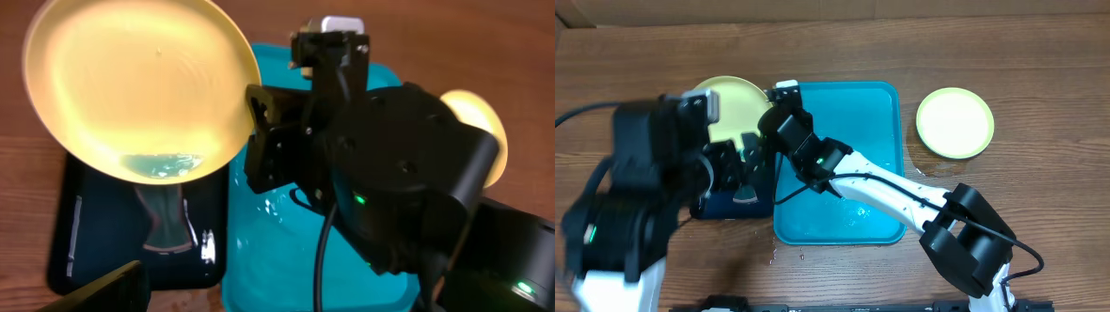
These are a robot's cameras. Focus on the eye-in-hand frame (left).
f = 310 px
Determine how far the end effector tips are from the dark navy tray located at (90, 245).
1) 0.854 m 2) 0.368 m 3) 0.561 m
2)
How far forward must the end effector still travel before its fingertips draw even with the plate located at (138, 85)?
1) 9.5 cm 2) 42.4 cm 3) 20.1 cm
3)
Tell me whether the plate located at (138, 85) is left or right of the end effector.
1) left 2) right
1)
